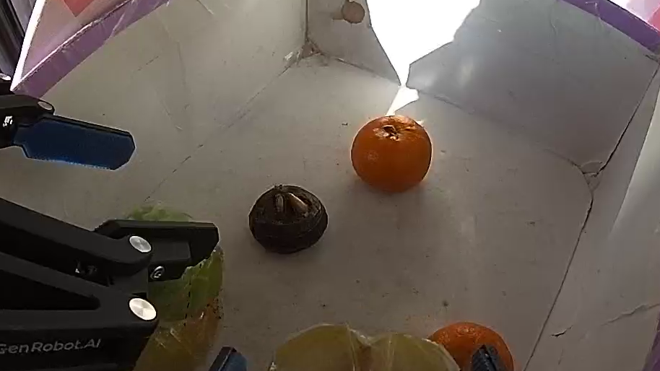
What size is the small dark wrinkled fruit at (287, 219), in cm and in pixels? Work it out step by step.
Physical span ~ 3.8 cm
Opposite edges: (262, 245), (313, 194)
Span in pixels = sqrt((313 - 262)**2 + (245 - 194)**2) = 72 px
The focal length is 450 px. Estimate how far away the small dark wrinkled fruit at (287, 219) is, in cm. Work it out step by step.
Depth = focal length * physical span / span in pixels = 450 * 3.8 / 72 = 23.8 cm
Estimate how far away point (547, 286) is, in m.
0.229
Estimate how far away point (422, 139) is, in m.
0.240
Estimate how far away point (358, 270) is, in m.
0.234
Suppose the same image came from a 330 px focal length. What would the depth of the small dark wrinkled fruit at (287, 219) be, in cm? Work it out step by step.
Depth = focal length * physical span / span in pixels = 330 * 3.8 / 72 = 17.4 cm
